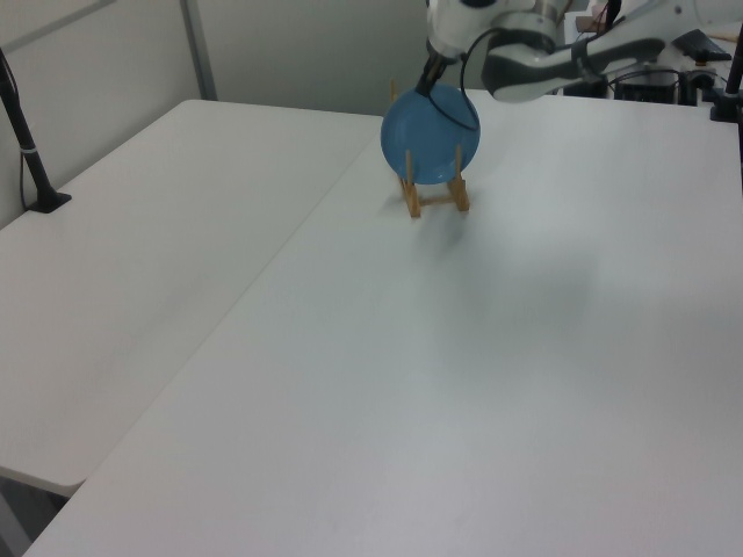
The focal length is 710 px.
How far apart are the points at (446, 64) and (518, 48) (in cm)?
20.4
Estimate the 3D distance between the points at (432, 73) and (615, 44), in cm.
36.7
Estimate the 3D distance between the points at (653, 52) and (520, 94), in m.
0.187
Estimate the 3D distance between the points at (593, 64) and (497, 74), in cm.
13.7
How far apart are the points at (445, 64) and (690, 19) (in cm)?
41.7
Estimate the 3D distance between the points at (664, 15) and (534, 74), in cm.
18.4
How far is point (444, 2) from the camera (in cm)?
102.0
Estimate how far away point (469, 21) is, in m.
1.007
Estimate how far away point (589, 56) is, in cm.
95.9
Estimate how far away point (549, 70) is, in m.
0.996
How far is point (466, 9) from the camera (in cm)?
98.9
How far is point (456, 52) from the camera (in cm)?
112.4
